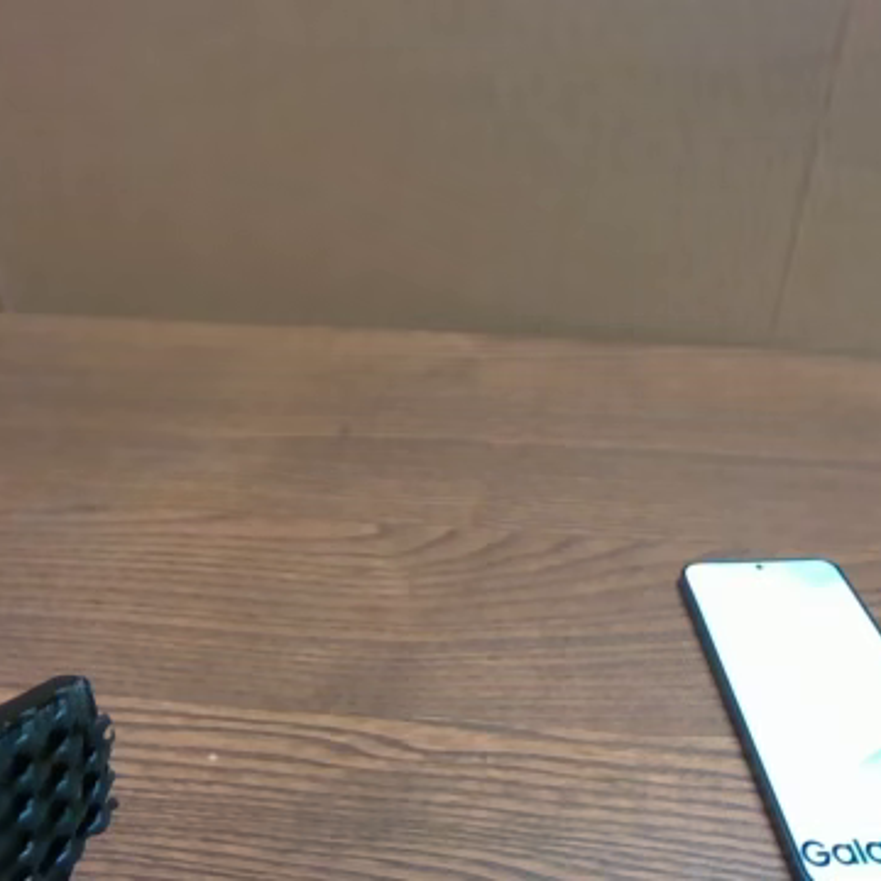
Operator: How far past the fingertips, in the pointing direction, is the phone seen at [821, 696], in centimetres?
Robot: 15.9cm.
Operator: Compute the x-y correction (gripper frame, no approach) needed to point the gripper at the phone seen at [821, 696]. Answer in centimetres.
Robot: Right by 12.7cm, then down by 14.8cm.
